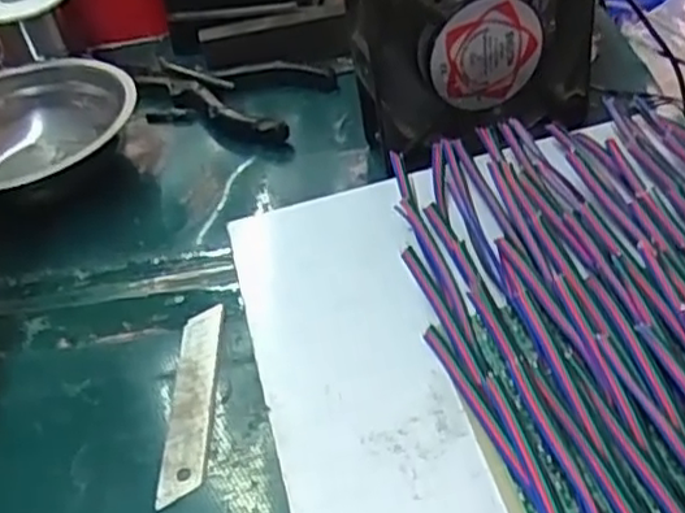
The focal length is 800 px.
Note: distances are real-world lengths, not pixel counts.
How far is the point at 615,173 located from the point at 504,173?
0.054 m

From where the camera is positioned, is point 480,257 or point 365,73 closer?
point 480,257

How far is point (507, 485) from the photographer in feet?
0.812

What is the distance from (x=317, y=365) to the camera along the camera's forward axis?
0.967ft

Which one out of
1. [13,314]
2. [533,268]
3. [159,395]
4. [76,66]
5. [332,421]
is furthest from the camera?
[76,66]

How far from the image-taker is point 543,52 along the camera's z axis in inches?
16.33

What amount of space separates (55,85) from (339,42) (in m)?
0.177

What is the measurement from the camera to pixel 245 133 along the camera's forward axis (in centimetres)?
47.1

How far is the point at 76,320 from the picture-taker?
0.379 metres

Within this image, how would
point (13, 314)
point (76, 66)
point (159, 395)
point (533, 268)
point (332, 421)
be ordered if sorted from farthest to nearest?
point (76, 66) → point (13, 314) → point (159, 395) → point (533, 268) → point (332, 421)

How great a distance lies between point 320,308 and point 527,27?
0.185 m

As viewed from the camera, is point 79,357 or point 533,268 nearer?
point 533,268

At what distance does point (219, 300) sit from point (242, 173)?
0.102m

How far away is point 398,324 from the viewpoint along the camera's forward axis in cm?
30.7

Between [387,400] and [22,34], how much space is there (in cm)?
37.1

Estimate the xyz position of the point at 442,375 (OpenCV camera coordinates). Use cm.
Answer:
(3.6, 4.3, 28.4)

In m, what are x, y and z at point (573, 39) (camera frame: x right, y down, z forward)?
(0.121, -0.114, 0.409)

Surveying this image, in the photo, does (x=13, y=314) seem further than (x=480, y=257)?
Yes

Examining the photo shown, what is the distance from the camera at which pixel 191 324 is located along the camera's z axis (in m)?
0.368

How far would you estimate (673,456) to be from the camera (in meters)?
0.245

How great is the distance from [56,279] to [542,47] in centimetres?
27.1

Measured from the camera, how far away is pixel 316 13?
525mm

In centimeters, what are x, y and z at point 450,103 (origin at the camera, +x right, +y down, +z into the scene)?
(5.6, -7.9, 40.9)
